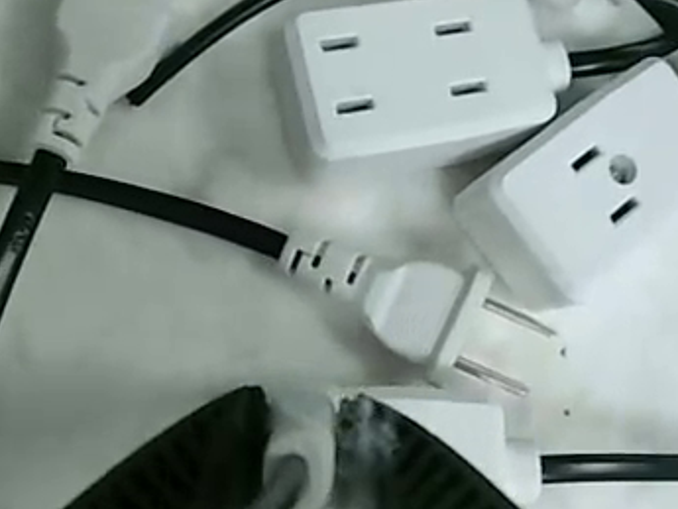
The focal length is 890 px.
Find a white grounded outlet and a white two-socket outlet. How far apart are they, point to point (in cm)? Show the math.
White grounded outlet: at (612, 181), depth ≈ 17.5 cm
White two-socket outlet: at (425, 77), depth ≈ 16.7 cm
Difference across the image ≈ 4.2 cm
Depth difference = 17.5 - 16.7 = 0.8 cm
Straight-line distance = √(difference across the image² + depth difference²) = √(4.2² + 0.8²) = 4.3 cm
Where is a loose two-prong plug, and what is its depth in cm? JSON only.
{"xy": [454, 319], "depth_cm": 17.6}
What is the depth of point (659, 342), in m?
0.187
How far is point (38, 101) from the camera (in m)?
0.174
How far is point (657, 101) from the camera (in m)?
0.181
